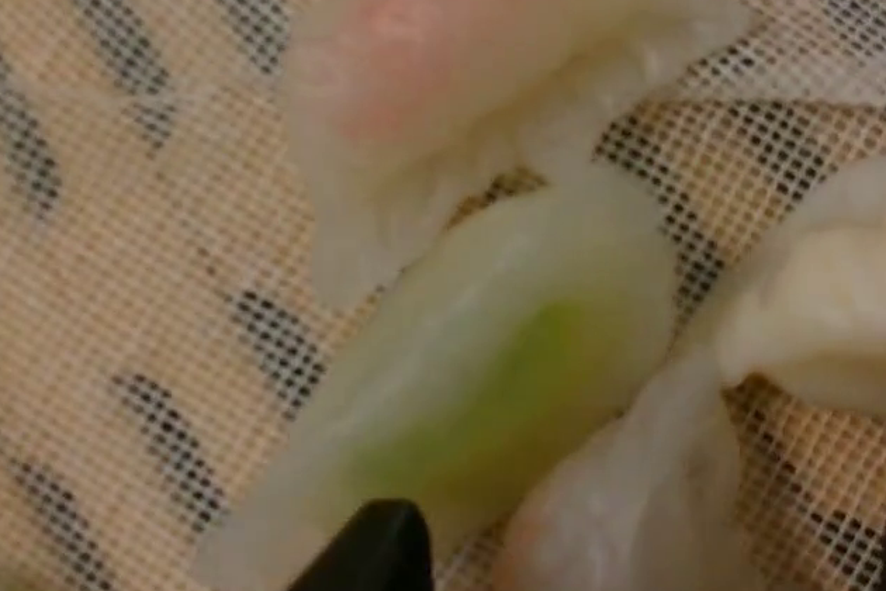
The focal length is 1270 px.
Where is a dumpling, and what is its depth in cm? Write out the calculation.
Location: (509, 345)
Endpoints: (366, 327), (526, 487)
Span in pixels = √((526 − 366)² + (487 − 327)²) = 226 px
Physical span ≈ 2.2 cm
Distance from the camera = focal length × physical span ÷ span in pixels = 1270 × 2.2 ÷ 226 = 12.4 cm
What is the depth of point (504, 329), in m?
0.12
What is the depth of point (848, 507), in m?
0.12
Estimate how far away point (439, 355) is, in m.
0.12
